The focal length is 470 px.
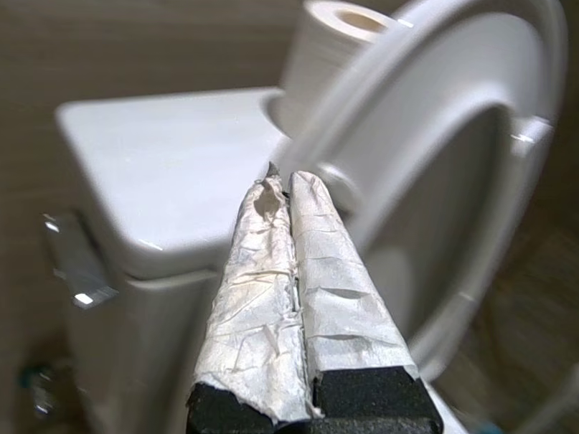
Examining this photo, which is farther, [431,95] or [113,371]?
[113,371]

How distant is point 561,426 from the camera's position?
0.86 meters

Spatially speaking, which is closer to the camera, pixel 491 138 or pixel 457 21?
pixel 457 21

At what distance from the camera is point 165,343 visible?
32.8 cm

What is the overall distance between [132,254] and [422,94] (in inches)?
7.75

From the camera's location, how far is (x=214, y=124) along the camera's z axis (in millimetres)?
395

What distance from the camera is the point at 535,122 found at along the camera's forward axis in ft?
1.28

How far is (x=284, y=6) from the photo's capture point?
0.53 m

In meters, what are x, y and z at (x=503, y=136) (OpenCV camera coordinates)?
(0.166, -0.063, 0.380)

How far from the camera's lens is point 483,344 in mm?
968

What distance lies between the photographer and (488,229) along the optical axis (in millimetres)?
463

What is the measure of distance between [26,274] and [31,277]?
0.039 ft

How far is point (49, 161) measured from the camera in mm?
481

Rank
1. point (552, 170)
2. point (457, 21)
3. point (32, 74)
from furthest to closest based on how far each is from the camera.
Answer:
point (552, 170) > point (32, 74) > point (457, 21)

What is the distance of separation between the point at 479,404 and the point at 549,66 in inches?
32.61

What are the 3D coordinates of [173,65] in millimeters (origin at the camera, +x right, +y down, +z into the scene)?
(-128, -166, 494)

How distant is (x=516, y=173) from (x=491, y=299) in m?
0.61

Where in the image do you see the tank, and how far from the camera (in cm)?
(168, 167), 32.9 cm
